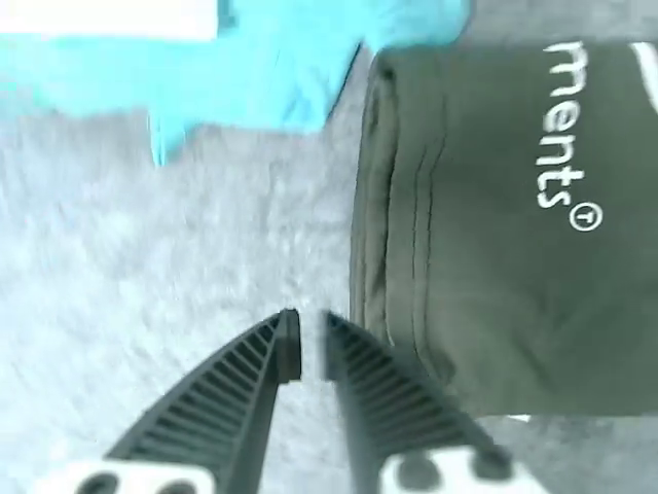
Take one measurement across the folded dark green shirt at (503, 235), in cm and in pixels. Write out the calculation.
Real size ≈ 15.9 cm
Endpoints: (503, 46), (503, 414)
Size in the image = 414 - 46 = 368 px
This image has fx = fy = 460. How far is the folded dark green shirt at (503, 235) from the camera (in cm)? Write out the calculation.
Distance = focal length × real size / size in the image = 460 × 15.9 / 368 = 19.9 cm
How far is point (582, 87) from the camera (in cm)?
19.2
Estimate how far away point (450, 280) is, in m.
0.20
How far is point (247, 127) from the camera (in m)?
0.20
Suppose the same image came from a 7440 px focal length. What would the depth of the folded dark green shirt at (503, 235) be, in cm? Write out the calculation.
Distance = focal length × real size / size in the image = 7440 × 15.9 / 368 = 321.5 cm
